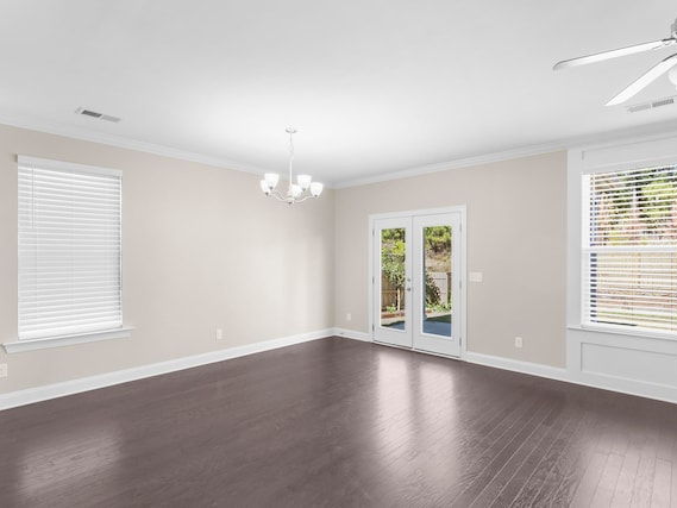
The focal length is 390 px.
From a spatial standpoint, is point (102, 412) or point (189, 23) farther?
point (102, 412)

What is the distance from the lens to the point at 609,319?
13.7 feet

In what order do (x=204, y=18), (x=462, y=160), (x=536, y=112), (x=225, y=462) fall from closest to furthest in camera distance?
1. (x=204, y=18)
2. (x=225, y=462)
3. (x=536, y=112)
4. (x=462, y=160)

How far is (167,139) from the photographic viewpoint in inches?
173

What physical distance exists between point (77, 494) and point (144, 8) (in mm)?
2816

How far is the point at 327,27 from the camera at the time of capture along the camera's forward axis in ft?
7.34

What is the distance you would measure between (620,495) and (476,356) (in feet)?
9.35

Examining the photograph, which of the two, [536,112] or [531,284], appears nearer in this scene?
[536,112]

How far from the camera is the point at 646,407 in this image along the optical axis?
12.0 feet

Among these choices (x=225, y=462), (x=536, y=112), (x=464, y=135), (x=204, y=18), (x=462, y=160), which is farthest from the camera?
(x=462, y=160)

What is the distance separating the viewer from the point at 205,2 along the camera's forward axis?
79.8 inches

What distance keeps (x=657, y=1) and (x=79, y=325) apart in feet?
17.4

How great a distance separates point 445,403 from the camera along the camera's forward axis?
12.2 feet

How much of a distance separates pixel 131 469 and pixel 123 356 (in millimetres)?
2085

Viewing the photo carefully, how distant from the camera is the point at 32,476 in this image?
2.51m

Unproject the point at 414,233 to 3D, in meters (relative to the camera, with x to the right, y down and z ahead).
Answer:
(1.16, -0.31, 5.87)

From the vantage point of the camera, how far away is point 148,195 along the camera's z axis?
4576 millimetres

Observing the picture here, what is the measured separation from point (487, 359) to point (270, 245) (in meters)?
3.47

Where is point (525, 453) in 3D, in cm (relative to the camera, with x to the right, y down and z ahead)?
(135, 144, 278)

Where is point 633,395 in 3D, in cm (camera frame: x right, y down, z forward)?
(305, 146, 397)

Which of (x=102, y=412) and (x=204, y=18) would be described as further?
(x=102, y=412)

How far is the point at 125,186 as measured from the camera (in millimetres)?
4394

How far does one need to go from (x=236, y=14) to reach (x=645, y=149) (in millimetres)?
4143
